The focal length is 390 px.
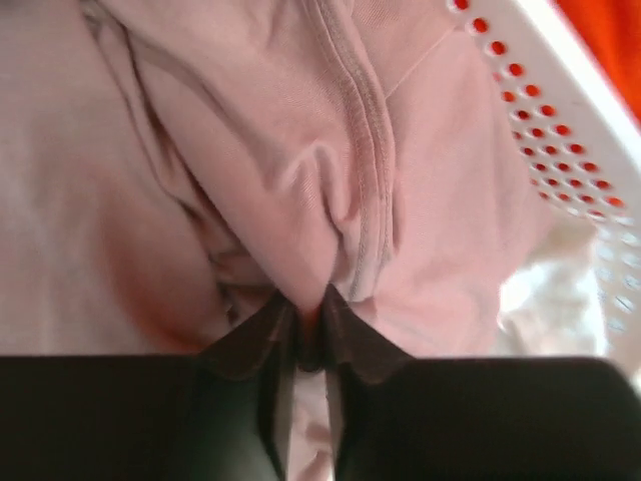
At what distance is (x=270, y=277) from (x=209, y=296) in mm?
25

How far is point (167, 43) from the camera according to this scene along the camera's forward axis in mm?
117

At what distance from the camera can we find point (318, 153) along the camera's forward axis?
0.421 feet

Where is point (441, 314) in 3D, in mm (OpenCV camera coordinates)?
(56, 30, 170)

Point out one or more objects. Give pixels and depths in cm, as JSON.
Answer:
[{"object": "t-shirt", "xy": [301, 180], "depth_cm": 12.6}]

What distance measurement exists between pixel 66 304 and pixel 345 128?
0.355 ft

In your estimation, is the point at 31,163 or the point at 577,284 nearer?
the point at 31,163

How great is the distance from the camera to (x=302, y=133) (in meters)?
0.13

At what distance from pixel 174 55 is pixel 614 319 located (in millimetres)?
228

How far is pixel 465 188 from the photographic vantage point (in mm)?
167

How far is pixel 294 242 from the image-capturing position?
12.7 centimetres

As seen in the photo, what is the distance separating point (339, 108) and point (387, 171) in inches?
1.07

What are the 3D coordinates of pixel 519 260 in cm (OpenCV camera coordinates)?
(10.2, 0.8, 19.3)

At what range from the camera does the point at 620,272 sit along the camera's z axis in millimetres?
190

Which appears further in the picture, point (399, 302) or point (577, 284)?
point (577, 284)

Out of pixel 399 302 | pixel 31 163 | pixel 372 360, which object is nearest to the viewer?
pixel 372 360

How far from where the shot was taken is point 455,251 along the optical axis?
0.17 m

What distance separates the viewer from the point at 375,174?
0.14 meters
